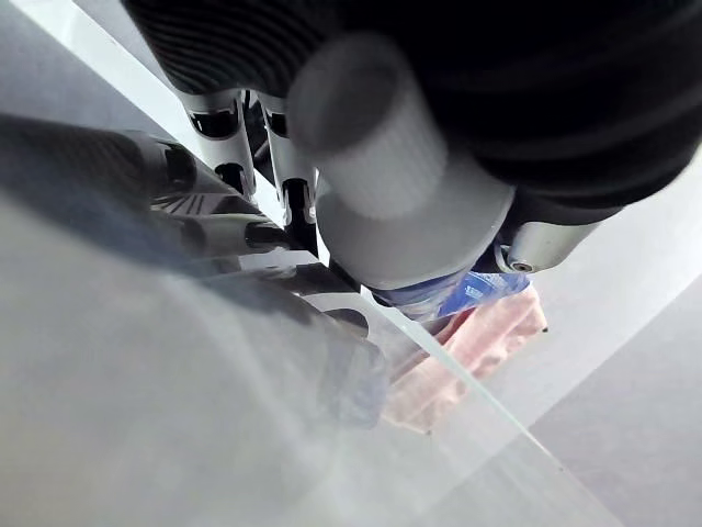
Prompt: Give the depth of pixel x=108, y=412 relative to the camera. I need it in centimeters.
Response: 8 centimeters

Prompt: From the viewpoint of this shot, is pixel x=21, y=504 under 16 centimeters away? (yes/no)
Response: yes

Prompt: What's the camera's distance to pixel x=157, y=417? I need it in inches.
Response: 4 inches

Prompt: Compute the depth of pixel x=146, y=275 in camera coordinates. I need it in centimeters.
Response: 10 centimeters

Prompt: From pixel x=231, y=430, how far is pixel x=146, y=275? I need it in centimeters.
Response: 6 centimeters

